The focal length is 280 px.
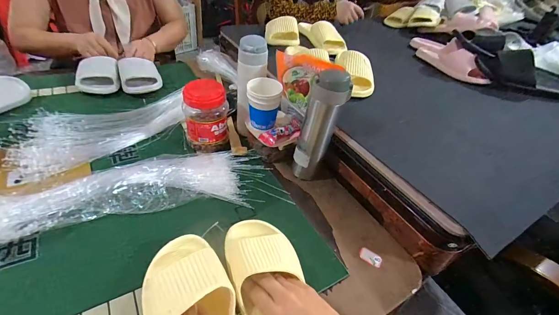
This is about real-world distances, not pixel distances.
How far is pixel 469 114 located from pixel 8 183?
46.08 inches

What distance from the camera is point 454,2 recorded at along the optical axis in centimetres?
125.6

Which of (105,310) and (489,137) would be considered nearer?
(105,310)

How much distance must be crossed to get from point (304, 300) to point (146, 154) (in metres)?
0.455

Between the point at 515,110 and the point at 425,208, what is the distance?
568mm

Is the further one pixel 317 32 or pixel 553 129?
pixel 317 32

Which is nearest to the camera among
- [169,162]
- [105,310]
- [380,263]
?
[105,310]

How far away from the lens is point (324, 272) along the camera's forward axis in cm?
44.1

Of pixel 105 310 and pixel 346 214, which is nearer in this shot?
pixel 105 310

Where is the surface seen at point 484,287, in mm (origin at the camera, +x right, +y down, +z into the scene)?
(521, 331, 704)

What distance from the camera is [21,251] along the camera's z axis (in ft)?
1.359

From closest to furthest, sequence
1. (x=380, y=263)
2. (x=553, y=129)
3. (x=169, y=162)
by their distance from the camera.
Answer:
(x=380, y=263)
(x=169, y=162)
(x=553, y=129)

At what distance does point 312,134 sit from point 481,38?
679 mm

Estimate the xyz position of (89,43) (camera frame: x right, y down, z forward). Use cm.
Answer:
(-56.2, -33.6, 82.0)

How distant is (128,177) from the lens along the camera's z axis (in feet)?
1.687

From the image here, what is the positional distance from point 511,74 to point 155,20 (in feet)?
3.895

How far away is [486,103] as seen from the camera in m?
0.818

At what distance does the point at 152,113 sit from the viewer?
70.5cm

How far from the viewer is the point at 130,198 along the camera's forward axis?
0.492 meters

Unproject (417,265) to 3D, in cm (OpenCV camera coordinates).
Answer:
(23.7, 18.6, 47.5)

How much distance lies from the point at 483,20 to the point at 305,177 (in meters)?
1.226

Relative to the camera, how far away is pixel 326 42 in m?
0.906

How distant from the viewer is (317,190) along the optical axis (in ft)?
1.884
